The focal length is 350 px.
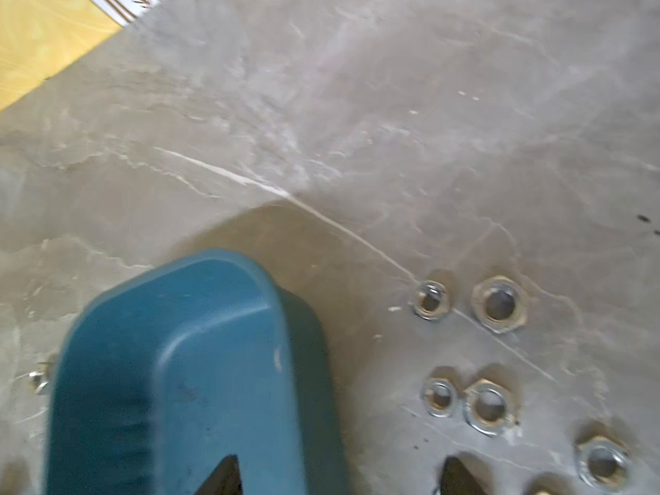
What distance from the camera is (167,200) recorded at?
311mm

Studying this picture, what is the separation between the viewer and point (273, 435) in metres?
0.206

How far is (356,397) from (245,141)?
0.652 feet

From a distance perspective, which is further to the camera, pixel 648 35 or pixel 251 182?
pixel 251 182

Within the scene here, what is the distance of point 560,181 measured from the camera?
0.181 m

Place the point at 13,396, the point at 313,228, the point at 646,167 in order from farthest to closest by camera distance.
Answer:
the point at 13,396 → the point at 313,228 → the point at 646,167

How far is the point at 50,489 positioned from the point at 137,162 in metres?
0.253

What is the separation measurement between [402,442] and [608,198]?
0.491 ft

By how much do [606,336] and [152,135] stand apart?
14.62 inches

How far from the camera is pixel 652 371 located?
14.5 centimetres

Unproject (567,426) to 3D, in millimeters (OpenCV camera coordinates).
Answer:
(105, 74, 151)

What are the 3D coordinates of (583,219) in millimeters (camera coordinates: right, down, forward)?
(123, -12, 172)

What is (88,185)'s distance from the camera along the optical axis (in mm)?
369

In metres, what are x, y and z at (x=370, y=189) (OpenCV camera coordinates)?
(0.026, -0.033, 0.227)

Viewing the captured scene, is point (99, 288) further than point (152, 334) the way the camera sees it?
Yes

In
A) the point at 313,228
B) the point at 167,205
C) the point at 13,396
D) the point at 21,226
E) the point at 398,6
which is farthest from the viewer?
the point at 21,226

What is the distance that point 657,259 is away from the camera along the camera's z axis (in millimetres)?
155

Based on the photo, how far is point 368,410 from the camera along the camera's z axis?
0.189 m

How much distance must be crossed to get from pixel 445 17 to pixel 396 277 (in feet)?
0.532

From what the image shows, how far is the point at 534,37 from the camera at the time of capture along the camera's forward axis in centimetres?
20.9

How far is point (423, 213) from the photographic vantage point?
208mm
